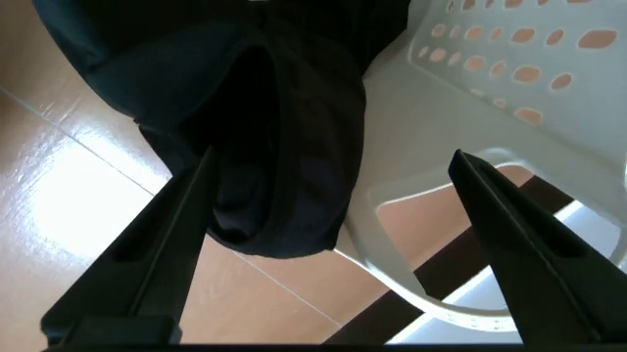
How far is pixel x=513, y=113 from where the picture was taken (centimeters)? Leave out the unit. 26.4
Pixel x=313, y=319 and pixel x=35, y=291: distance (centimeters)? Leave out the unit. 48.8
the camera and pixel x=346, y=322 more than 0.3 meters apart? yes
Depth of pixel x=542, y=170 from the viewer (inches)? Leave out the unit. 8.5
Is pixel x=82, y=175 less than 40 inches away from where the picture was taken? yes
